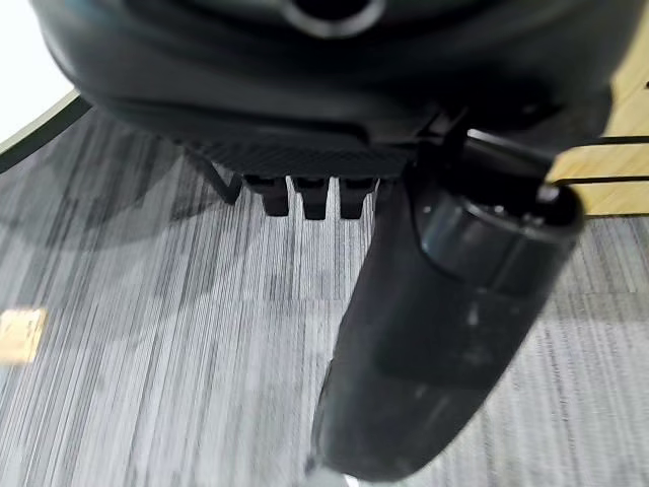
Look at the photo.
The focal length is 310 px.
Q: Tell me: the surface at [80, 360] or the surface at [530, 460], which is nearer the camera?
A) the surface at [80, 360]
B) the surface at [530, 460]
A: B
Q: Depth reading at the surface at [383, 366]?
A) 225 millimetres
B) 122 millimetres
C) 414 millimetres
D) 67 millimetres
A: D
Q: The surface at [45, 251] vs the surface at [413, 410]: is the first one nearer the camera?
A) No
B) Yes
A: A
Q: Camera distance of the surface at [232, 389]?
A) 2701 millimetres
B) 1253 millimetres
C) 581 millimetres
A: C
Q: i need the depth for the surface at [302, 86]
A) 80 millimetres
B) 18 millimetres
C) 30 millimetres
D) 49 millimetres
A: D
